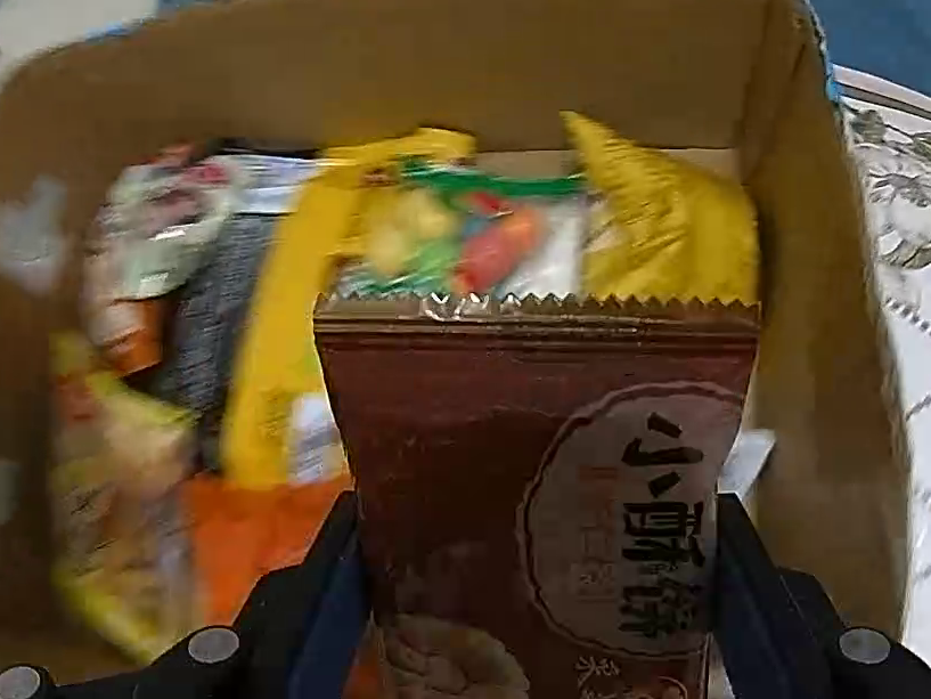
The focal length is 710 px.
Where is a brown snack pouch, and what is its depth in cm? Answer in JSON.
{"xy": [538, 450], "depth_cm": 9.5}
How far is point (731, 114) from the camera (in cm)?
27.2
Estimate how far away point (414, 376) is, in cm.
9.3
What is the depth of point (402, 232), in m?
0.237
